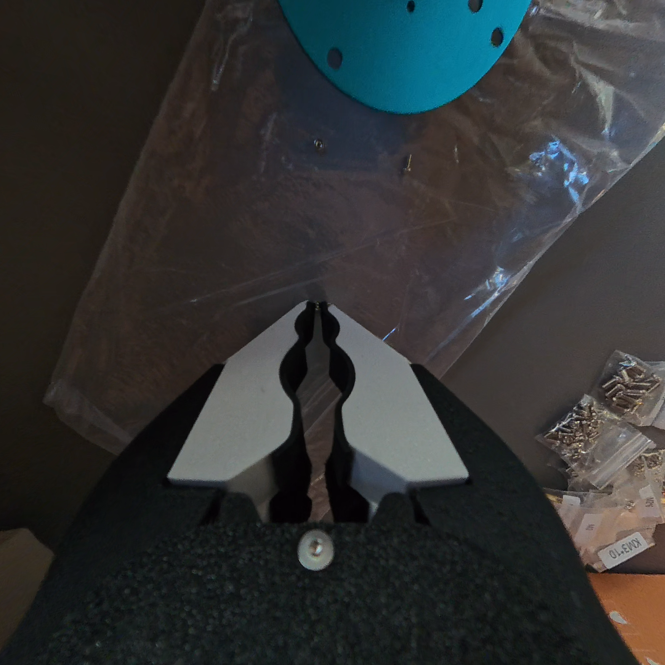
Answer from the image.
- Which is more close to camera, the surface at 633,509 or the surface at 573,182?
= surface at 573,182
- I'm checking: the surface at 42,262 further than 0.2 m from the camera?
= no
- Can you measure the surface at 259,233 to the surface at 311,359 in metres? Number only.
= 0.068
- how far away is the surface at 311,359 from the camera in this shot
[metres] Number only.
= 0.164
- Is the surface at 226,137 or is the surface at 228,319 the farther one from the camera?
= surface at 228,319
- Are the camera and the surface at 259,233 separated by more than 0.06 m?
= yes
- how far between the surface at 226,137 and the surface at 573,182
[metres] Number only.
= 0.158
